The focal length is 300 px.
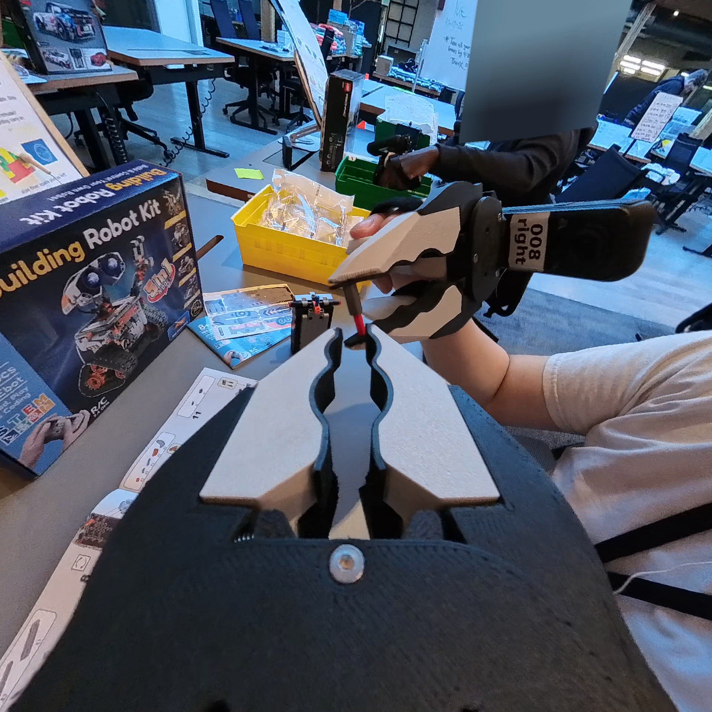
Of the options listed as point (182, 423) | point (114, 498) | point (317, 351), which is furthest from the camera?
point (182, 423)

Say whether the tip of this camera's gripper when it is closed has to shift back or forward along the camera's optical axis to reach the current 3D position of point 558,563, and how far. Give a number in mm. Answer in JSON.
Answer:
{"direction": "back", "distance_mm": 99}

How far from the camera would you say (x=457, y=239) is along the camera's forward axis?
20.2cm

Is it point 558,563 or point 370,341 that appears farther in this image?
point 370,341

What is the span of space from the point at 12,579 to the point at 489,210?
0.503 m

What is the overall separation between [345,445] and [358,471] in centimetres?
4.0

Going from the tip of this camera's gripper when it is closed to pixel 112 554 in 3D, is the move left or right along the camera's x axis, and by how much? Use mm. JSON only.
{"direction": "left", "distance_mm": 45}

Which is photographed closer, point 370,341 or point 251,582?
point 251,582

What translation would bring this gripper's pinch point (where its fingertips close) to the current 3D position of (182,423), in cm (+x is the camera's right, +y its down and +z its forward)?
(-22.6, 10.2, 23.7)

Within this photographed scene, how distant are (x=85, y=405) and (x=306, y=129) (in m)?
1.350

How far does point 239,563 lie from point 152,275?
17.12 inches

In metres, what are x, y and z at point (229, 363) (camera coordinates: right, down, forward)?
(-0.196, 0.012, 0.465)

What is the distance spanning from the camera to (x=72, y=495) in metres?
0.317

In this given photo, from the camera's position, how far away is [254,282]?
0.618 m

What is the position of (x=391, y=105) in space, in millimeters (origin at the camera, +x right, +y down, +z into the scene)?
(176, -1232, 1466)

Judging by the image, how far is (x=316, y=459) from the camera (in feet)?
0.237

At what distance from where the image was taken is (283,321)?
1.814 ft

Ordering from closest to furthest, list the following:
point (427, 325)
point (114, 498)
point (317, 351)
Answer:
point (317, 351) < point (427, 325) < point (114, 498)

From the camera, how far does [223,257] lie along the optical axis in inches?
25.82

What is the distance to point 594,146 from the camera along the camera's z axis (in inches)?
124.92

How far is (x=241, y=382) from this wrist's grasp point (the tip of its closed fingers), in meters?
0.348

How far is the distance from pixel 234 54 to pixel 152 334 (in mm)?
4890

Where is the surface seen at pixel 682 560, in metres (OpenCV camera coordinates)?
(0.266, 0.166, 0.243)

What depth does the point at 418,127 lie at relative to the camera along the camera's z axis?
1335mm

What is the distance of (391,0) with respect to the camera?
16.216 ft

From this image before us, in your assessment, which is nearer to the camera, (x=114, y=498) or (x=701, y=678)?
(x=701, y=678)

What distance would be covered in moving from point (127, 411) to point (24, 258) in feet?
0.697
